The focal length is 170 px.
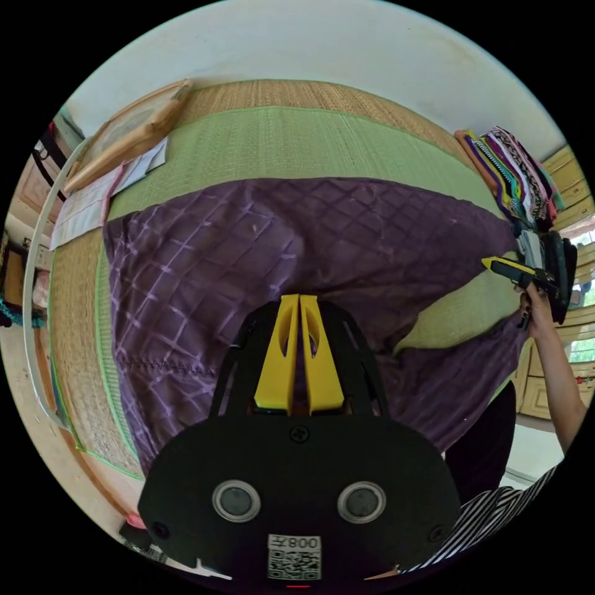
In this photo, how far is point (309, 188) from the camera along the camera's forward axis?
0.261 m

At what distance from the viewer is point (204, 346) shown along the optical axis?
0.209 metres

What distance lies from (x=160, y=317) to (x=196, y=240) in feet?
0.404

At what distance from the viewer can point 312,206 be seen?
25.4 cm

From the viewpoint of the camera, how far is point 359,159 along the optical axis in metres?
0.313

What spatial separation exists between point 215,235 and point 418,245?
13.87 inches

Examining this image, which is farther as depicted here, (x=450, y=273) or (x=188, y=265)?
(x=450, y=273)

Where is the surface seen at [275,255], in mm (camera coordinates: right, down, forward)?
(-35, -66, 236)

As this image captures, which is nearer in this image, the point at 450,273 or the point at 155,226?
the point at 155,226

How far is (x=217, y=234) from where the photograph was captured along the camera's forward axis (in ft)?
0.750

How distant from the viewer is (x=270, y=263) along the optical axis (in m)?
0.235

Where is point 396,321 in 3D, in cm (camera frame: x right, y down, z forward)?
(14.7, 2.9, 24.5)

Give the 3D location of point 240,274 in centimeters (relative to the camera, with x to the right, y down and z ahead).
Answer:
(-8.4, -4.0, 23.0)

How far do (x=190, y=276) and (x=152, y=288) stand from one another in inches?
2.80

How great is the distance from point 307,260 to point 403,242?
0.619ft

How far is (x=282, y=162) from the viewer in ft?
0.934

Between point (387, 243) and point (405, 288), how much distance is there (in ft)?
0.266

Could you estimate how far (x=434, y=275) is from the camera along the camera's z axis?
0.903 feet

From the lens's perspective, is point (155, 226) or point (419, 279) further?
point (419, 279)

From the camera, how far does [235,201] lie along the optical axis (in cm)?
23.4

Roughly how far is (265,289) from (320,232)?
0.119m
